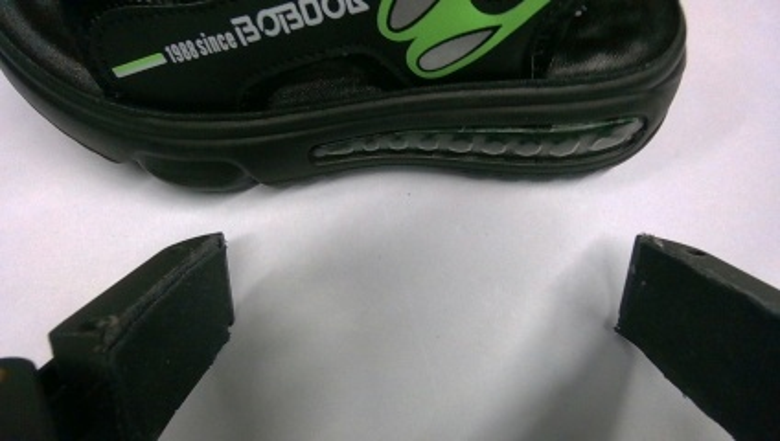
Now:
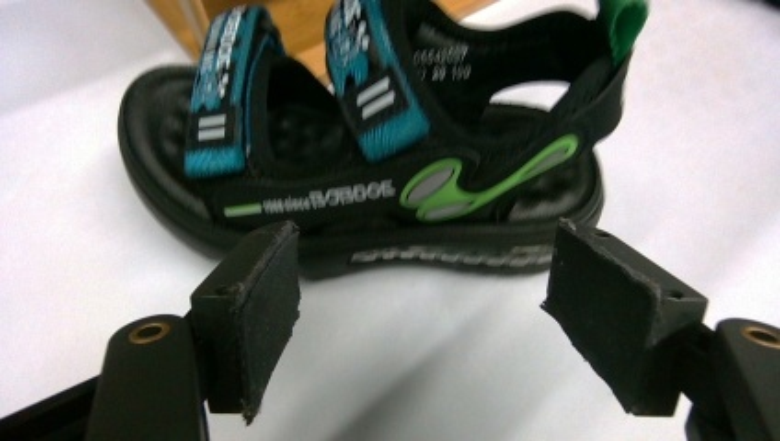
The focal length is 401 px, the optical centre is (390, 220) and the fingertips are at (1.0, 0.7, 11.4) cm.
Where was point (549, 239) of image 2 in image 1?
[610, 107]
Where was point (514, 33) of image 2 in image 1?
out of view
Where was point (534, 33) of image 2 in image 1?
out of view
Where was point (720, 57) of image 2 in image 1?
out of view
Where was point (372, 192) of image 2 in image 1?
[331, 4]
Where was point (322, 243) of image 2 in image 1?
[268, 124]
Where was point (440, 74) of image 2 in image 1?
out of view
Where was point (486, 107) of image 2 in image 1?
out of view
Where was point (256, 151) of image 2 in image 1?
out of view
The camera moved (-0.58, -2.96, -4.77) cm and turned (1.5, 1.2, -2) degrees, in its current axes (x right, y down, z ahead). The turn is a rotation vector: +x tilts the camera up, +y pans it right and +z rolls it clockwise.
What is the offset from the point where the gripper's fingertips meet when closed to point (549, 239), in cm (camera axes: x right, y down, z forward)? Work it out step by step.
Same point in image 1: (610, 107)
Lens distortion: small
With the camera's turn undone = (610, 107) rotated by (-1.5, -1.2, 2) degrees = (601, 127)
Parallax in y = 127 - 239 = -112 px
Pixels from centre = 127 - 220 = -93 px
Depth = (focal length * move down - pixels from centre * move ahead) / parallax = (401 * (-2.96) - (-93) * (-4.77)) / (-112) = (-1186.96 - 443.61) / (-112) = -1630.57 / (-112) = 14.6 cm
Right of the camera = (x - centre x) * depth / focal length = (549 - 390) * 14.6 / 401 = 5.8 cm
Down from the camera = (y - centre y) * depth / focal length = (239 - 220) * 14.6 / 401 = 0.7 cm
From the fingertips = (right, down, depth) - fingertips = (5.8, 0.7, 14.6) - (1.0, 0.7, 11.4) = (4.8, 0.0, 3.2) cm
Is that point where the fingertips would close? no
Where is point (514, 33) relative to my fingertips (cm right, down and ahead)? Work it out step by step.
Same point in image 1: out of view, so can't triangulate
Estimated depth ~ 13.9 cm
Right of the camera = (x - centre x) * depth / focal length = (514 - 390) * 13.9 / 401 = 4.3 cm
Down from the camera = (y - centre y) * depth / focal length = (33 - 220) * 13.9 / 401 = -6.5 cm
From the fingertips = (right, down, depth) - fingertips = (4.3, -6.5, 13.9) - (1.0, 0.7, 11.4) = (3.3, -7.2, 2.5) cm
Is that point where the fingertips would close? no
